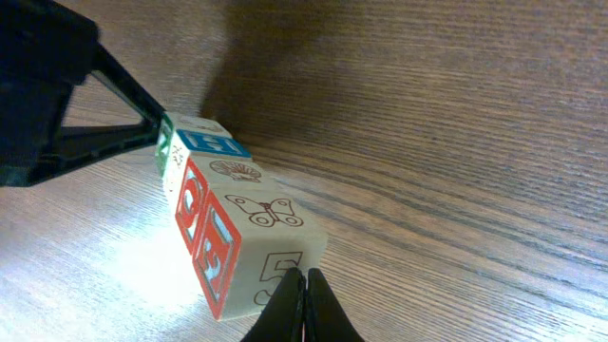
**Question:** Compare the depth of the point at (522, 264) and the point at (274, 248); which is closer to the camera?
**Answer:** the point at (274, 248)

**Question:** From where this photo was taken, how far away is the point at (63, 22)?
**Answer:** 8.4 cm

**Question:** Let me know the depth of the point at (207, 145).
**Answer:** 14.4 cm

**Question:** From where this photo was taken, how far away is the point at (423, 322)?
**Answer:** 15.1 cm

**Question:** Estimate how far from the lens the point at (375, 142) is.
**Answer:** 15.0 cm

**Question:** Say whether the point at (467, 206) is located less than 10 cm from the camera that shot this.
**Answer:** no

